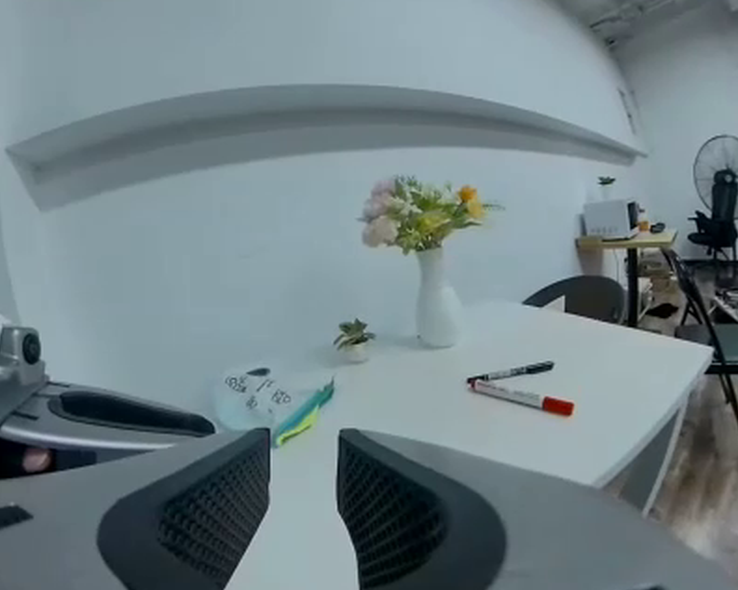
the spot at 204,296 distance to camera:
709 millimeters
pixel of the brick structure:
not found
